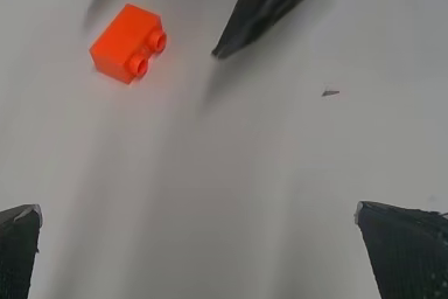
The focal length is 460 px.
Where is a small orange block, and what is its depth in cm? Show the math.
Pixel: (134, 35)
Opposite edges: (107, 74), (152, 14)
Apparent span = sqrt((152 - 107)**2 + (74 - 14)**2) = 75 px
Real span ~ 3.3 cm
Depth = focal length * real span / apparent span = 460 * 3.3 / 75 = 20.2 cm
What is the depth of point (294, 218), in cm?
17.0
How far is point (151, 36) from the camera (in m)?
0.20
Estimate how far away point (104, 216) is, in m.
0.18
